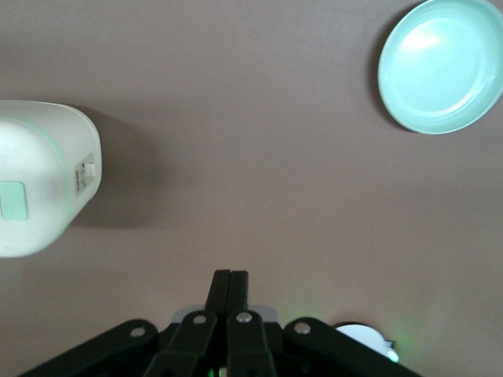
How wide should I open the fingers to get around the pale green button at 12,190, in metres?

About 0.026 m

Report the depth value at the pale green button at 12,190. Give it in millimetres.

About 364 mm

